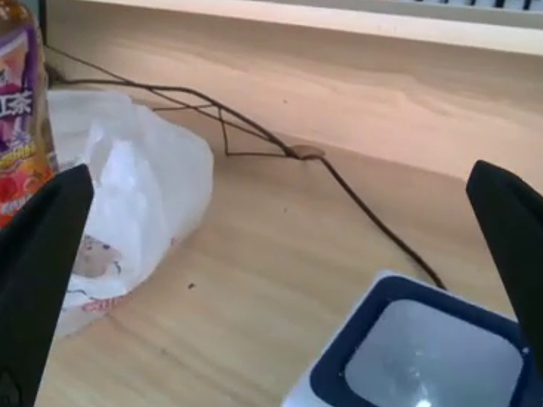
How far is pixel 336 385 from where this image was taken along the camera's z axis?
0.712 ft

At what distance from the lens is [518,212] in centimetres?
9.9

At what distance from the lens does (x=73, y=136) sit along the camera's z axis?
445mm

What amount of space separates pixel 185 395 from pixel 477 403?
0.16m

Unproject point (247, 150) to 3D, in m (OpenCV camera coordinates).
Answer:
(-0.029, -0.065, 0.594)

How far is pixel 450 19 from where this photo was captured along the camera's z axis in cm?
40.0

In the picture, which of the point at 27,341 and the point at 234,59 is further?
the point at 234,59

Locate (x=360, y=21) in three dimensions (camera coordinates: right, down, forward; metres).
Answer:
(0.079, -0.162, 0.432)

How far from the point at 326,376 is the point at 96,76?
0.69 m

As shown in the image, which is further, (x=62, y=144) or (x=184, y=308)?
(x=62, y=144)

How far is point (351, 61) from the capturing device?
0.56 m

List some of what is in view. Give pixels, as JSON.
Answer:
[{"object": "dark cable", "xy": [275, 144]}]

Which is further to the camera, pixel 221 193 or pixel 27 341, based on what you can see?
pixel 221 193

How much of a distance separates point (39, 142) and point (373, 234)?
0.30m

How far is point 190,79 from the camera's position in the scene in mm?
681

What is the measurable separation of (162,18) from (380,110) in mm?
327

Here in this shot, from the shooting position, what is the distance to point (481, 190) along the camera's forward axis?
113 mm

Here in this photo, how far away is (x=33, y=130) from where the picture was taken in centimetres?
37.9
